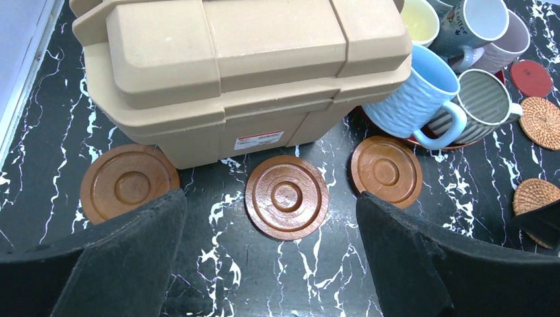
Q: If the brown coaster at pixel (286, 193) stays put, does the tan toolbox at pixel (226, 78) need a nudge closer to the camera or farther from the camera to meet it?
A. closer B. farther
A: B
Q: Relative to the photo, should the tan toolbox at pixel (226, 78) be pushed down or up so it arrives at the brown coaster at pixel (286, 193)?
A. up B. down
A: B
Q: Should the gripper move right or left so that it ends up farther from the brown coaster at pixel (286, 193)?
A. left B. right
A: A
